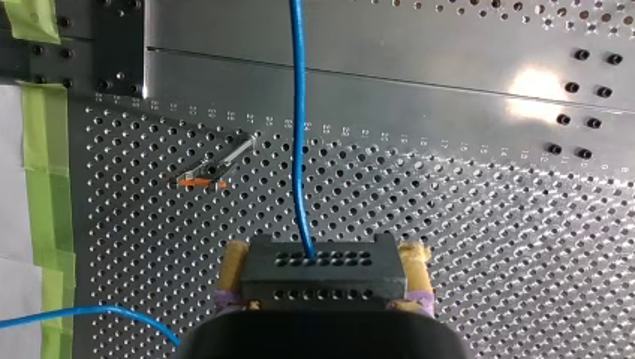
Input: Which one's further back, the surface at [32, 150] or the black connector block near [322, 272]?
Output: the surface at [32, 150]
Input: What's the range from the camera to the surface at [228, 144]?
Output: 0.474 m
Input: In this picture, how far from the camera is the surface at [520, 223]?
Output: 0.475 m
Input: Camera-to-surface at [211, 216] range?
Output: 0.499 m
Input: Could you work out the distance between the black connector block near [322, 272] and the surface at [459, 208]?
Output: 0.391 m
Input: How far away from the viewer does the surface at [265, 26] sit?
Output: 0.437 m
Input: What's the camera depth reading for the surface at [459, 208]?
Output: 0.475 m
